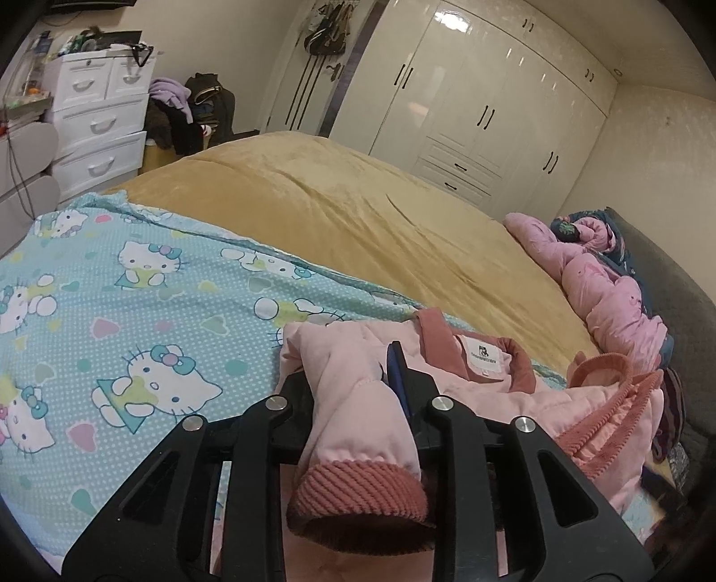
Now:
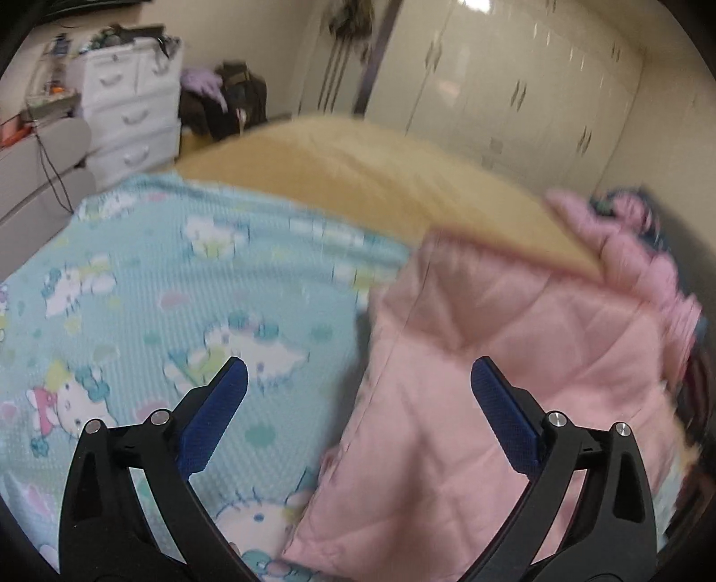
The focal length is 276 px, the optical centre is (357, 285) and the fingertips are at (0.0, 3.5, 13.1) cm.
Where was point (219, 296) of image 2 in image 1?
[145, 325]
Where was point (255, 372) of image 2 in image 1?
[170, 404]
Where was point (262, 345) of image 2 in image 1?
[178, 378]
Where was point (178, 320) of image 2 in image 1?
[107, 347]
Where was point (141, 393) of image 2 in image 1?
[73, 416]
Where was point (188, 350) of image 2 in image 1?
[113, 378]
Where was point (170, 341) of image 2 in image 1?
[99, 367]
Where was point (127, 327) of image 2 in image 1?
[63, 351]
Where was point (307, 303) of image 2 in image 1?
[225, 337]
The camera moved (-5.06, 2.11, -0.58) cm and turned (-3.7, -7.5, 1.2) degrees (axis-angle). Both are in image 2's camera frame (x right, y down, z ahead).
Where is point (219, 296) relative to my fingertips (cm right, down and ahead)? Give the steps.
Match in image 1: (145, 325)
Lens distortion: too large to triangulate
Depth by eye ≈ 26.5 cm
Right of the camera ≈ -14.5 cm
Down from the camera ≈ 1.1 cm
Offset = (right, down, depth) - fingertips = (-14.5, 1.1, 26.5) - (0.0, 3.5, 13.1) = (-14.5, -2.4, 13.4) cm
Would closing now pinch that exact spot? no
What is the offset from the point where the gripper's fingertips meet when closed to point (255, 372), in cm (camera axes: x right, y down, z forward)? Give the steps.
Match in image 1: (170, 404)
Lens distortion: too large to triangulate
Depth by eye ≈ 22.3 cm
Right of the camera ≈ -9.0 cm
Down from the camera ≈ 7.7 cm
Offset = (right, down, depth) - fingertips = (-9.0, 7.7, 22.3) - (0.0, 3.5, 13.1) = (-9.0, 4.2, 9.2) cm
Would closing now pinch that exact spot? no
